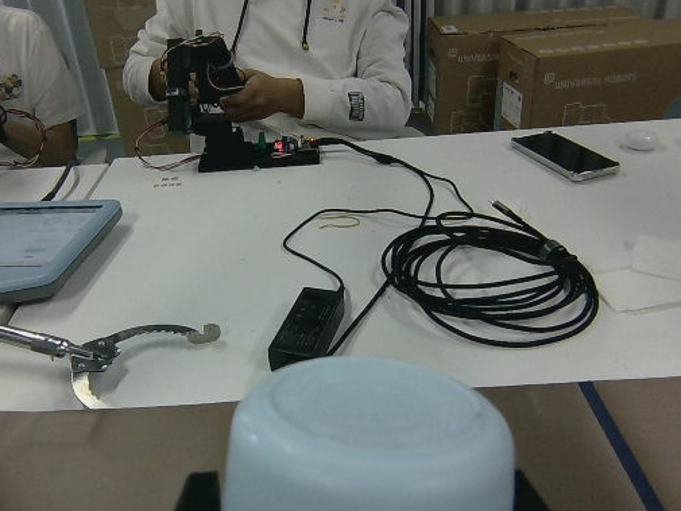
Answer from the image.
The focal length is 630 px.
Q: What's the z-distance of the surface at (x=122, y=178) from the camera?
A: 3.3 ft
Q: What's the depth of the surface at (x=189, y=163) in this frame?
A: 3.4 ft
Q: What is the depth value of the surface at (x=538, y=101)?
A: 8.1 ft
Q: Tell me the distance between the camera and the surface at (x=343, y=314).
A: 2.1 ft
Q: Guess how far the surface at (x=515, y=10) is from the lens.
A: 10.2 ft
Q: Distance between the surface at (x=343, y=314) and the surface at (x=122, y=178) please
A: 1.7 ft
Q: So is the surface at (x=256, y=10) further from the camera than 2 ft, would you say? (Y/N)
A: Y
